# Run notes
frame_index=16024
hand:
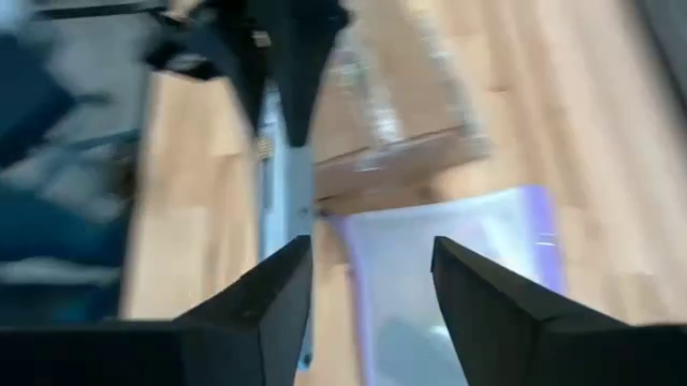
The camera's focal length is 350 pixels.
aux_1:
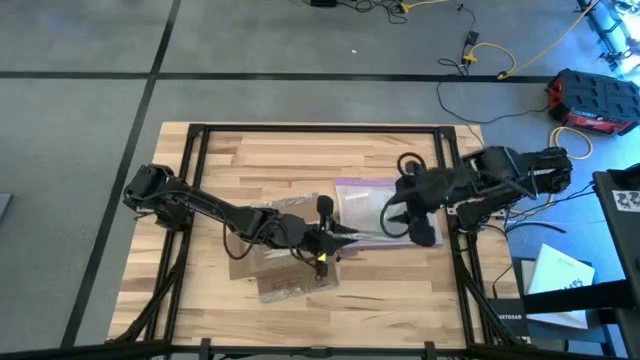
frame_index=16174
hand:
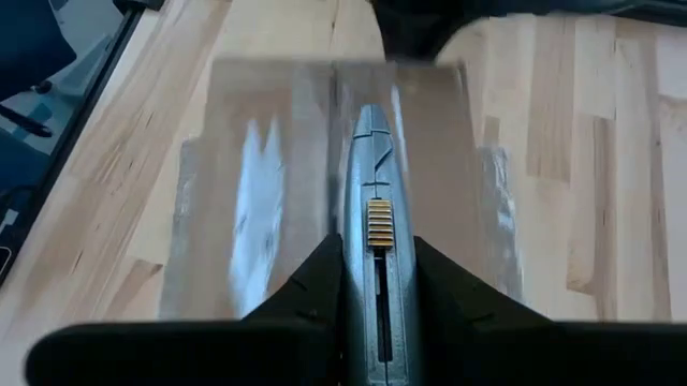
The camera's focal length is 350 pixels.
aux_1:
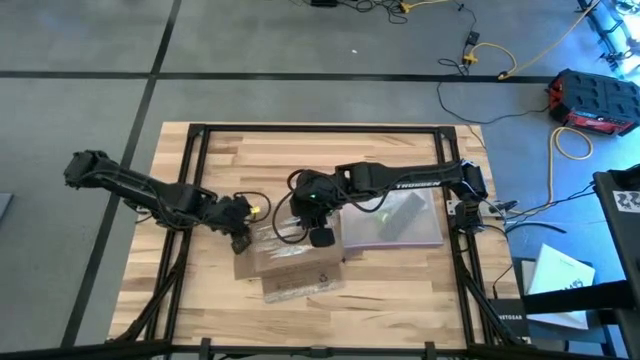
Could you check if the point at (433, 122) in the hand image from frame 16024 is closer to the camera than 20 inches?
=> yes
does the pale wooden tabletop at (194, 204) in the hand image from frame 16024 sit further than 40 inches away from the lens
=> no
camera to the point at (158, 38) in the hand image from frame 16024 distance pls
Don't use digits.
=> eight inches
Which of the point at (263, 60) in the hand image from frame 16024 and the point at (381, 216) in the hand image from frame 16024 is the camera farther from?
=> the point at (381, 216) in the hand image from frame 16024
